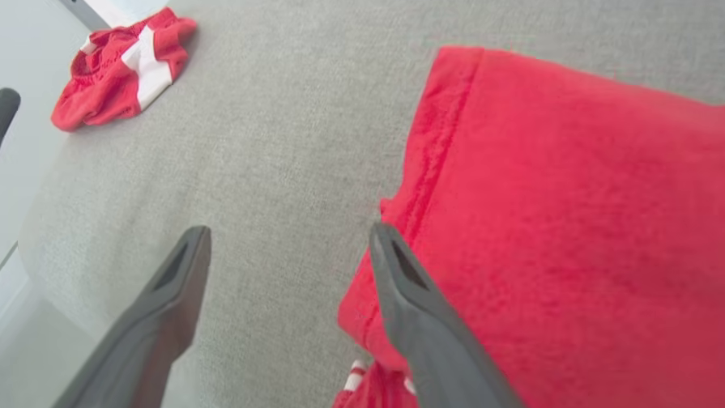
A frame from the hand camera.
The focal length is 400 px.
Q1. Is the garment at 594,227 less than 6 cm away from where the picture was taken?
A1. no

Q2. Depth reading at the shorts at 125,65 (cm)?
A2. Around 35.5 cm.

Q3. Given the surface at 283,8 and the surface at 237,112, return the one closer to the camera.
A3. Closer: the surface at 237,112

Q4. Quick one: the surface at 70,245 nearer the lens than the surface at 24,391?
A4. yes

